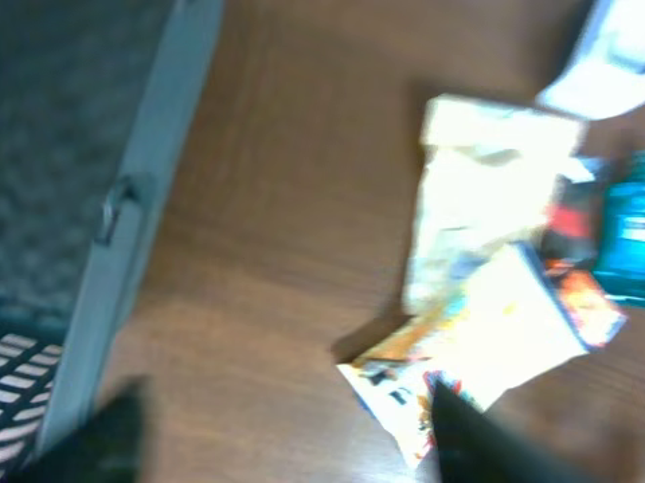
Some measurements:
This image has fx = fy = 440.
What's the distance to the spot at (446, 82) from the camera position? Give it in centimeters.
48.8 centimeters
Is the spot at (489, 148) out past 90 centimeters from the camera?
No
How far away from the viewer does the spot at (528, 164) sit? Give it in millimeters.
471 millimeters
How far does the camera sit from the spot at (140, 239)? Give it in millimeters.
174 millimeters
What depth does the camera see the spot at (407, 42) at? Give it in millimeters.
480 millimeters
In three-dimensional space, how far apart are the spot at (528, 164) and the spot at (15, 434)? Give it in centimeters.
49.4 centimeters
